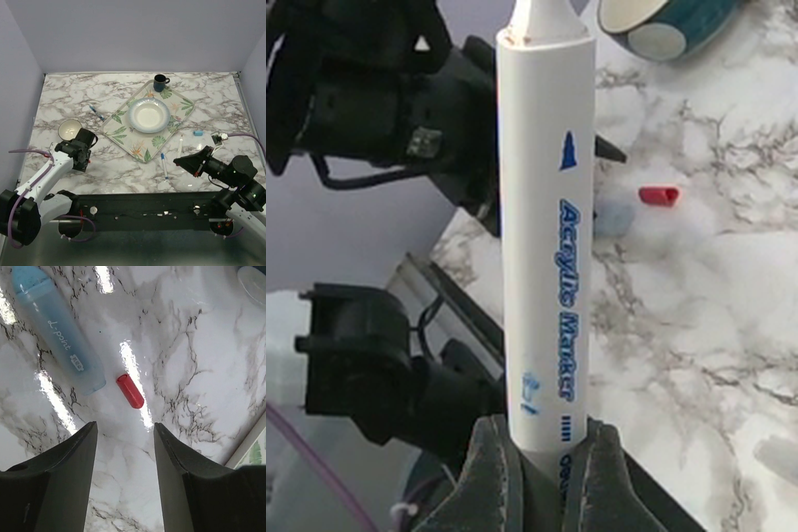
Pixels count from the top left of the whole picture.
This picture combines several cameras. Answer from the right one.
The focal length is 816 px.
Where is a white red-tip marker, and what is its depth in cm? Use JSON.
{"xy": [546, 249], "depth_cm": 11.0}
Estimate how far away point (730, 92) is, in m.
0.561
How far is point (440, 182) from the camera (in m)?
0.492
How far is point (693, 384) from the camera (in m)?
0.470
